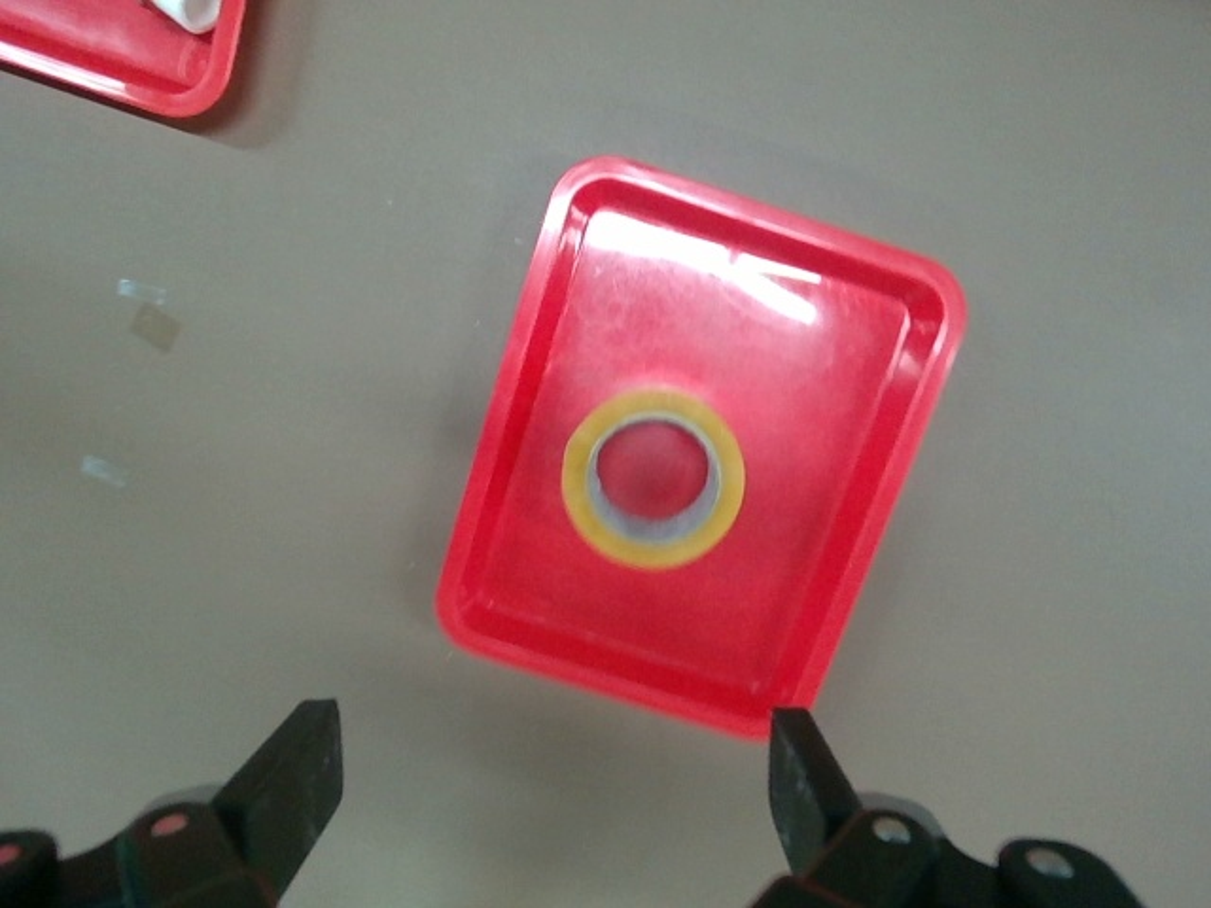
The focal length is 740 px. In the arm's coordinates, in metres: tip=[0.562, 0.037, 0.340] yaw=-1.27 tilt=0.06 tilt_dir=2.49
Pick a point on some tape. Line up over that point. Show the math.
Tape: at (651, 479)
Spot straight below the gripper: (614, 469)
Error right in the picture ≈ 0.025 m
Error up in the picture ≈ -0.008 m
Picture right, in the arm's axes = (cos(yaw), sin(yaw)) = (cos(-1.27), sin(-1.27)) = (0.296, -0.955)
Picture up, in the arm's axes = (-sin(yaw), cos(yaw)) = (0.955, 0.296)
Move = error right × picture right + error up × picture up = 0.025 × (0.296, -0.955) + (-0.008) × (0.955, 0.296) = (0.000, -0.026) m
Target = tip + move = (0.562, 0.037) + (0.000, -0.026) = (0.562, 0.011) m
Length of the move = √(0.000² + (-0.026)²) = 0.026 m
Lined up already (within 0.02 m)? 0.026 ≥ 0.02, so no
